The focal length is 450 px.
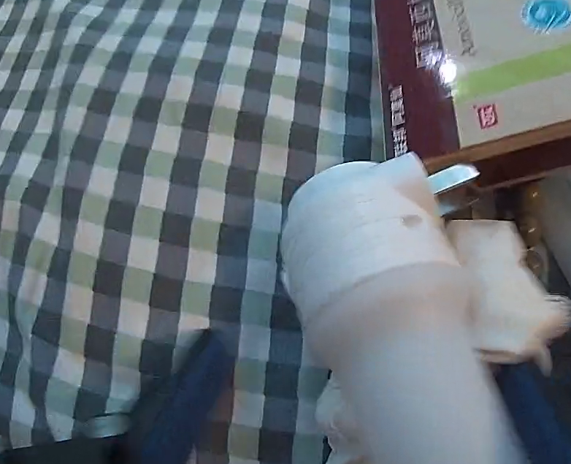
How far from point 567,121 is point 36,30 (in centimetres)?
20.2

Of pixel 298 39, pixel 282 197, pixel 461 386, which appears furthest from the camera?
pixel 298 39

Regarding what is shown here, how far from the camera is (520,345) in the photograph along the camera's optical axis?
0.271 ft

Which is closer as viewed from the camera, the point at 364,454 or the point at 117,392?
the point at 364,454

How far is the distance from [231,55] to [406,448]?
0.451ft

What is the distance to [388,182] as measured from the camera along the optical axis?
98mm

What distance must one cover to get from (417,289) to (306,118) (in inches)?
3.25

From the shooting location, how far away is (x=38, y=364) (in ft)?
0.380

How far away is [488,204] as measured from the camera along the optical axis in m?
0.132

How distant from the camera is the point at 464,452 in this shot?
0.235 ft

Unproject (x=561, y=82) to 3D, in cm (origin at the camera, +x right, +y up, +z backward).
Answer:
(7.1, 3.9, -9.7)

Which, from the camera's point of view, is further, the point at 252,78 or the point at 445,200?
the point at 252,78

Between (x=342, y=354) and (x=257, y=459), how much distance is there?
48mm

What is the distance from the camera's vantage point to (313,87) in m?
0.151

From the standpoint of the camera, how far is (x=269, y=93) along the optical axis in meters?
0.149

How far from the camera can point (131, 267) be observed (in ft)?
0.417

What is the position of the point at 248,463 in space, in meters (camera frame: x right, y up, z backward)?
(-0.012, -0.062, -0.110)

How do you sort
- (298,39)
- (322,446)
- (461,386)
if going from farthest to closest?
(298,39)
(322,446)
(461,386)

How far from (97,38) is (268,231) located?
0.107 meters

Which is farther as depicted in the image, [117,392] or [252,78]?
[252,78]

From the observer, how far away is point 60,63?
0.153m

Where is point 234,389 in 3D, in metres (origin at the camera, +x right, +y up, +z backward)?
(-0.015, -0.043, -0.117)

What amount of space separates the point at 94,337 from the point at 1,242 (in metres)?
0.049
